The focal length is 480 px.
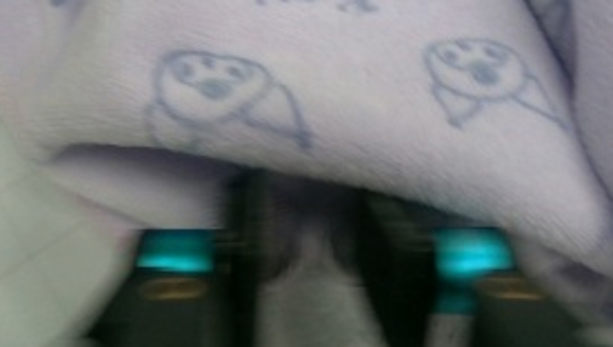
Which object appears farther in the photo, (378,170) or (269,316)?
(269,316)

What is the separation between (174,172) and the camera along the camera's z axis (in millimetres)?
95

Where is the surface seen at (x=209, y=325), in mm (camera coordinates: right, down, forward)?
(-12, 19, 60)

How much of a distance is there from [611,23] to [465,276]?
54 millimetres

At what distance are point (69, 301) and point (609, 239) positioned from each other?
10.5 centimetres

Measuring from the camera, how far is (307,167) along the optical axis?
0.283ft

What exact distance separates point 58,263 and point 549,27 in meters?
0.115

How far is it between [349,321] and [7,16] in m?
0.105

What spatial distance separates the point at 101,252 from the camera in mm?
102

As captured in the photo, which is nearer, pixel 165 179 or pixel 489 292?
pixel 489 292

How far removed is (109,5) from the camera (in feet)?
0.291

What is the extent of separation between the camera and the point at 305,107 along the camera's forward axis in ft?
0.275

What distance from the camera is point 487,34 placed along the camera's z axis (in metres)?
0.096

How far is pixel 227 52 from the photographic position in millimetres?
87

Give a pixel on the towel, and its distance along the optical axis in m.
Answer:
(289, 61), 0.087 m

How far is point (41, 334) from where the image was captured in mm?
97

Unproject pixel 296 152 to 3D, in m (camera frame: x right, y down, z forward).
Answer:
(-0.002, -0.004, 0.085)
